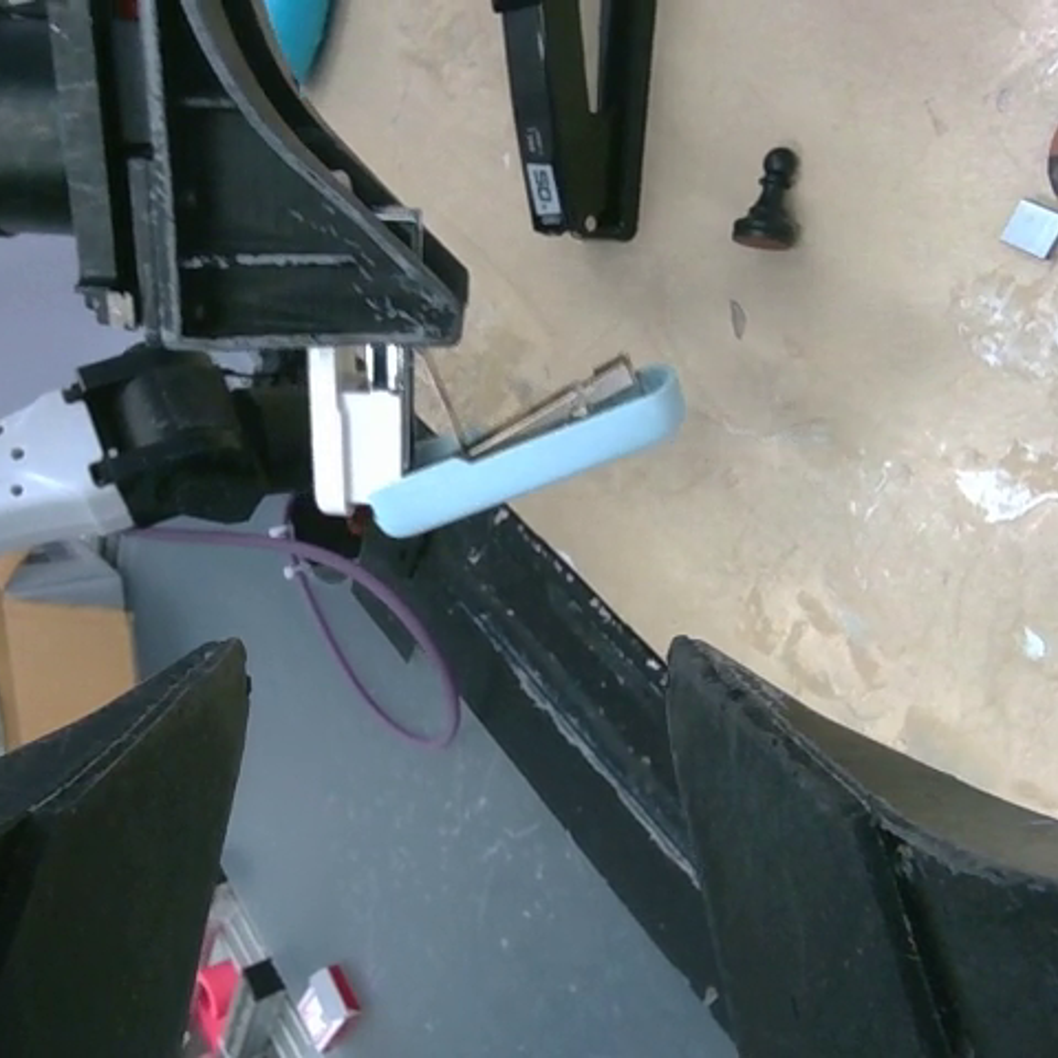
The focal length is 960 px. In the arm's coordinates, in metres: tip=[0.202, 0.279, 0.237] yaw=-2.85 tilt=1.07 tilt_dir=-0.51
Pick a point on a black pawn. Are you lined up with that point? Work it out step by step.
Black pawn: at (761, 230)
Spot straight below the gripper: (1040, 565)
Gap right in the picture ≈ -0.085 m
Gap up in the picture ≈ 0.107 m
Picture right, in the arm's axes = (cos(yaw), sin(yaw)) = (cos(-2.85), sin(-2.85)) = (-0.958, -0.287)
Picture up, in the arm's axes = (-sin(yaw), cos(yaw)) = (0.287, -0.958)
Move = gap right × picture right + gap up × picture up = -0.085 × (-0.958, -0.287) + 0.107 × (0.287, -0.958) = (0.112, -0.078) m
Goal = tip + move = (0.202, 0.279) + (0.112, -0.078) = (0.314, 0.201) m
Length of the move = √(0.112² + (-0.078)²) = 0.136 m
Lined up (within 0.02 m)? 0.136 ≥ 0.02, so no
